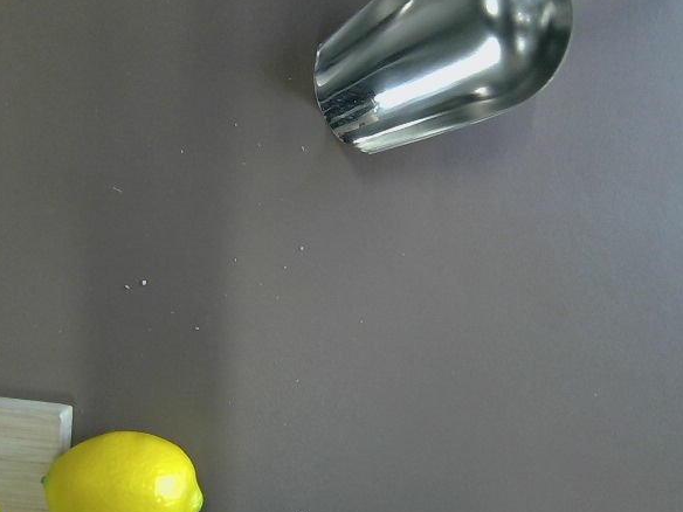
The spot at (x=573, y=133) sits 349 mm from the camera.
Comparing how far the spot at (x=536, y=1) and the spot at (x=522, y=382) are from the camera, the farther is the spot at (x=522, y=382).
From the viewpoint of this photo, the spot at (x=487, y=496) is 373 mm away.
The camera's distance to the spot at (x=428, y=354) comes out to 360 mm.
